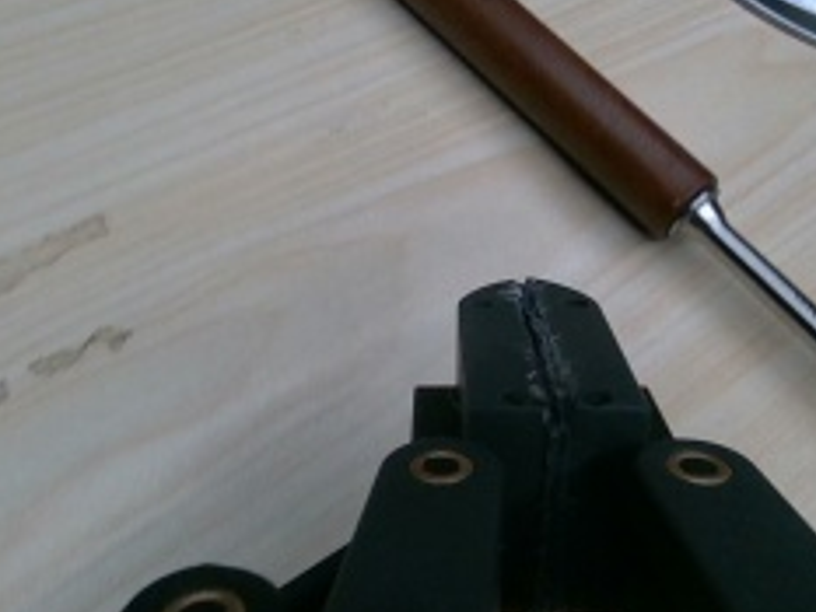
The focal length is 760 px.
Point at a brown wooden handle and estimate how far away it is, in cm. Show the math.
Location: (572, 103)
Opposite edges: (491, 79), (540, 25)
Apparent span = √((540 - 491)² + (79 - 25)²) = 73 px
Physical span ≈ 1.7 cm
Depth = focal length · physical span / apparent span = 760 · 1.7 / 73 = 17.7 cm
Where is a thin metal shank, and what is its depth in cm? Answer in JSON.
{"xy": [705, 215], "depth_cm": 16.6}
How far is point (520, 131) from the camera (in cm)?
18.3
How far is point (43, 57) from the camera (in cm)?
18.1
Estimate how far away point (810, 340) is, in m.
0.159
